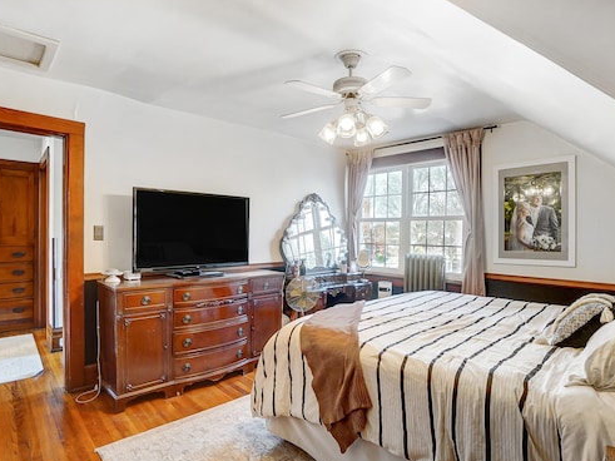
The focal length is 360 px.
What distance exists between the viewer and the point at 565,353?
1.63 m

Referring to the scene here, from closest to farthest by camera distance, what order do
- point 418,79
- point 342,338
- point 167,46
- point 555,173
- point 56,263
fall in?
point 342,338
point 167,46
point 418,79
point 555,173
point 56,263

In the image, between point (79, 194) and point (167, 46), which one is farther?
point (79, 194)

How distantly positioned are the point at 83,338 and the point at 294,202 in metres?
2.59

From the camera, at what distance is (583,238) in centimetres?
324

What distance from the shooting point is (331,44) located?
2.20 m

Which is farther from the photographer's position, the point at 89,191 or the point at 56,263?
the point at 56,263

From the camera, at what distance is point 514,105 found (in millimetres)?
2720

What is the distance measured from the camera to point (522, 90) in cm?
206

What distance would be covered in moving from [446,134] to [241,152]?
2.29 meters

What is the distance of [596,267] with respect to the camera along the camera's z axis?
3.17 meters

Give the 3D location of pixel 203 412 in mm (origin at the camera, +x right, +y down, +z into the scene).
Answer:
(-759, 1329, 2547)

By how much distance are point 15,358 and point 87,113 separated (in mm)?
2552

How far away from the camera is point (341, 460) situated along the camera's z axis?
176cm

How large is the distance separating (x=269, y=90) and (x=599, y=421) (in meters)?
2.84

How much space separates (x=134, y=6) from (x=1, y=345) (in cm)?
400

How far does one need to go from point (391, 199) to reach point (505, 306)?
7.32 ft

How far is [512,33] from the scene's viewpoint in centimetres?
118

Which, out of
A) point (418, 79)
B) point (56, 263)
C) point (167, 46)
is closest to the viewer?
point (167, 46)

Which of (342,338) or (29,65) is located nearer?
(342,338)

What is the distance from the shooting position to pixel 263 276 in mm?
3391

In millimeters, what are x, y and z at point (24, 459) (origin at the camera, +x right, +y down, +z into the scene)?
(-1607, 1299, 1962)

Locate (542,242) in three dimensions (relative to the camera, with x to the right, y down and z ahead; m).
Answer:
(2.25, 0.12, 3.46)
